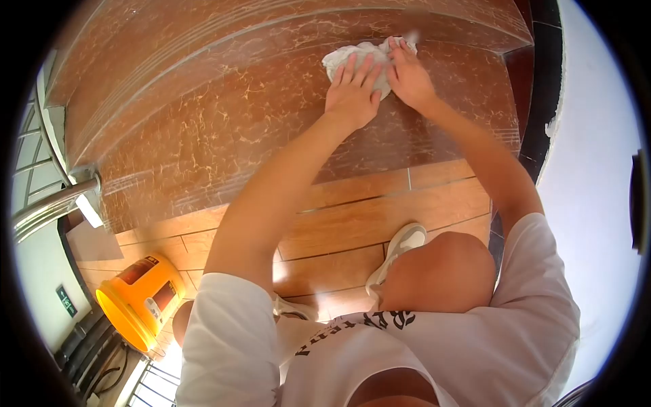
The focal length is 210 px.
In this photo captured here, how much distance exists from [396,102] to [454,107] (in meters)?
0.16

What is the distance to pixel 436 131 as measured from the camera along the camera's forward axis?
1.386ft

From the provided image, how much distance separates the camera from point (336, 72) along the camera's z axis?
1.251ft

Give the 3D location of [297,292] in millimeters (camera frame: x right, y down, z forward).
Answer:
(-124, 348, 752)

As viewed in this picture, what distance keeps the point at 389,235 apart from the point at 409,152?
0.32m

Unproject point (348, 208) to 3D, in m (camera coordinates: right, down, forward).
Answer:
(0.057, 0.016, 0.638)

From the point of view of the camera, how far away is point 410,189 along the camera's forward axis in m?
0.63

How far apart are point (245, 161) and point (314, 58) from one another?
0.28m

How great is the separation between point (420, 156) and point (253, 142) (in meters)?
0.38

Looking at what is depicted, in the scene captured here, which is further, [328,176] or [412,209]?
[412,209]

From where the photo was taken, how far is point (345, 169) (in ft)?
1.47

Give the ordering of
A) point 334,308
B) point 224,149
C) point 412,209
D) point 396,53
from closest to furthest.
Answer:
point 396,53 → point 224,149 → point 412,209 → point 334,308

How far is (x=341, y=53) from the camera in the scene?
364 mm

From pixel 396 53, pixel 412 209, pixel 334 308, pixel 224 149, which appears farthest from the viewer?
pixel 334 308

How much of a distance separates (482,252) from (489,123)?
43.9 cm

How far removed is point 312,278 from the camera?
2.356ft

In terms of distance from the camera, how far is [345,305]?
744 millimetres

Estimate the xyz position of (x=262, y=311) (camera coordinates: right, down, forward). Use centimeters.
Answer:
(-6.6, 10.6, 17.7)

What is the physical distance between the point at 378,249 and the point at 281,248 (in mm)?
326

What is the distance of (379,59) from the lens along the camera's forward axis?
36.7 cm

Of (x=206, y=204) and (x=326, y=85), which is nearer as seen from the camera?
(x=326, y=85)

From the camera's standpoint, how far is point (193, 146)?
42.4cm
